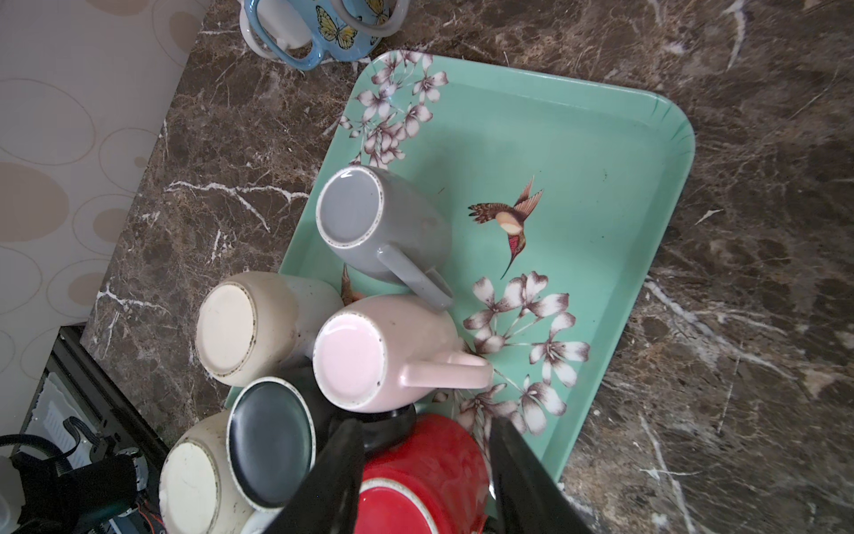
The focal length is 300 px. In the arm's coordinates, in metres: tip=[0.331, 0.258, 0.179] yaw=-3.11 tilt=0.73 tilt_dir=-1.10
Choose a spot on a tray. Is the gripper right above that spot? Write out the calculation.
Tray: pixel (473, 128)
Where the gripper would land: (490, 377)
Offset right in the image ~ -0.015 m
Offset up in the image ~ 0.203 m
Image right, in the arm's axes = (cos(yaw), sin(yaw)) = (cos(-3.11), sin(-3.11)) = (-1.000, -0.032)
Image up, in the arm's axes = (-sin(yaw), cos(yaw)) = (0.032, -1.000)
Move = offset right * image right + offset up * image up = -0.015 * (-1.000, -0.032) + 0.203 * (0.032, -1.000) = (0.021, -0.203) m
Goal = tip + move = (0.331, 0.258) + (0.021, -0.203) = (0.352, 0.055) m
Distance to move = sqrt(0.021**2 + (-0.203)**2) = 0.204 m
Lined up (within 0.02 m)? 0.204 >= 0.02, so no
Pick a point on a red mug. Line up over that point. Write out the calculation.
Red mug: pixel (425, 483)
Where the gripper would land: (490, 377)
Offset right in the image ~ -0.033 m
Offset up in the image ~ -0.052 m
Image right, in the arm's axes = (cos(yaw), sin(yaw)) = (cos(-3.11), sin(-3.11)) = (-1.000, -0.032)
Image up, in the arm's axes = (-sin(yaw), cos(yaw)) = (0.032, -1.000)
Move = offset right * image right + offset up * image up = -0.033 * (-1.000, -0.032) + (-0.052) * (0.032, -1.000) = (0.031, 0.053) m
Goal = tip + move = (0.331, 0.258) + (0.031, 0.053) = (0.362, 0.311) m
Distance to move = sqrt(0.031**2 + 0.053**2) = 0.061 m
Lined up before the move (within 0.02 m)? 0.061 >= 0.02, so no
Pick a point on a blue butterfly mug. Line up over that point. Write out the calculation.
Blue butterfly mug: pixel (348, 43)
Where the gripper would land: (490, 377)
Offset right in the image ~ -0.141 m
Offset up in the image ~ 0.310 m
Image right, in the arm's axes = (cos(yaw), sin(yaw)) = (cos(-3.11), sin(-3.11)) = (-1.000, -0.032)
Image up, in the arm's axes = (-sin(yaw), cos(yaw)) = (0.032, -1.000)
Move = offset right * image right + offset up * image up = -0.141 * (-1.000, -0.032) + 0.310 * (0.032, -1.000) = (0.151, -0.305) m
Goal = tip + move = (0.331, 0.258) + (0.151, -0.305) = (0.482, -0.047) m
Distance to move = sqrt(0.151**2 + (-0.305)**2) = 0.340 m
Lined up before the move (within 0.02 m)? 0.340 >= 0.02, so no
